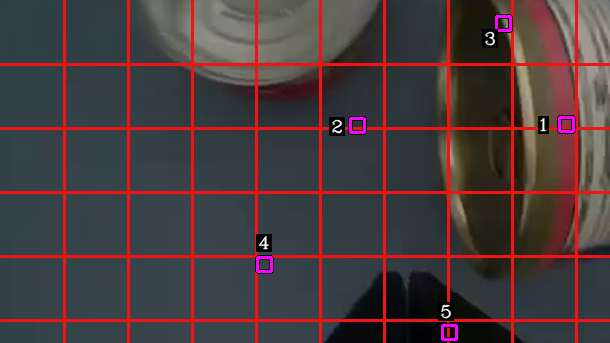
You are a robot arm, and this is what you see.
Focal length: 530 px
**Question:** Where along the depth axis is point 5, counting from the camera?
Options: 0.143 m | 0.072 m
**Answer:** 0.072 m

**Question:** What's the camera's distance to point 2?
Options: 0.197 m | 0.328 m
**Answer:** 0.197 m

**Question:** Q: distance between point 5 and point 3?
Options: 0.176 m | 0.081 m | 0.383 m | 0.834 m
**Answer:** 0.081 m

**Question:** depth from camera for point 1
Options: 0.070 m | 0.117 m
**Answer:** 0.117 m

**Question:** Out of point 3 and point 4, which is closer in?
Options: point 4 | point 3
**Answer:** point 3

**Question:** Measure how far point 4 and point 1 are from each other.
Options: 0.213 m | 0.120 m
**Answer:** 0.120 m

